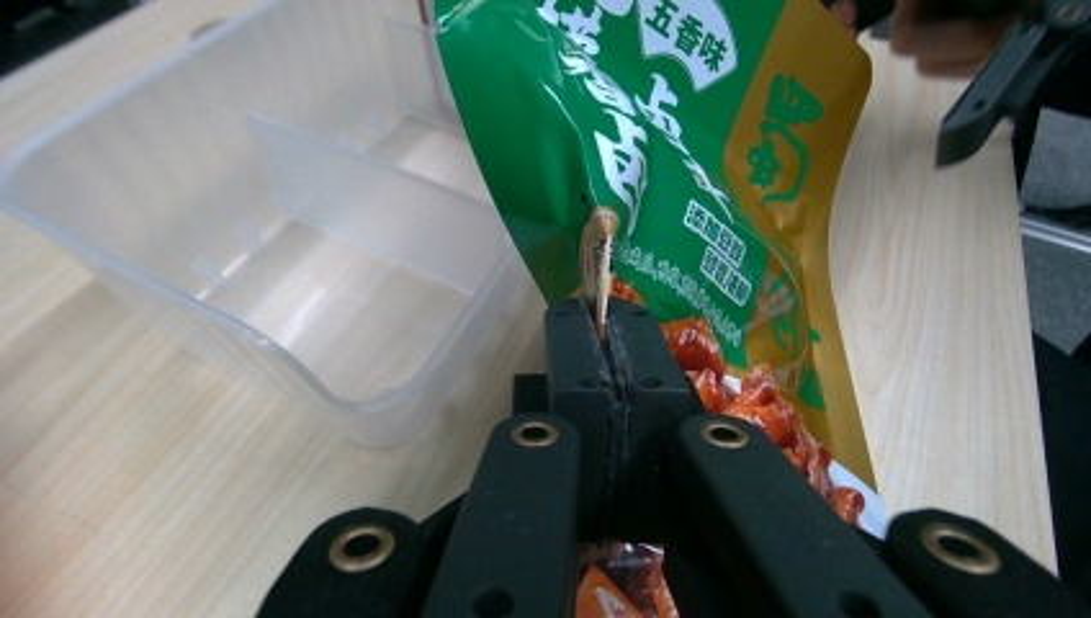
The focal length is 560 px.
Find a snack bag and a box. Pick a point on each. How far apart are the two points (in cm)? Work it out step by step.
Snack bag: at (634, 135), depth: about 12.0 cm
Box: at (258, 186), depth: about 26.2 cm
Difference across the image: about 15.5 cm
Depth difference = 26.2 - 12.0 = 14.2 cm
Straight-line distance = sqrt(difference across the image^2 + depth difference^2) = sqrt(15.5^2 + 14.2^2) = 21.0 cm
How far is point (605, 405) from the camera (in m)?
0.077
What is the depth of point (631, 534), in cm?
8.2
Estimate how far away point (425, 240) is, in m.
0.245
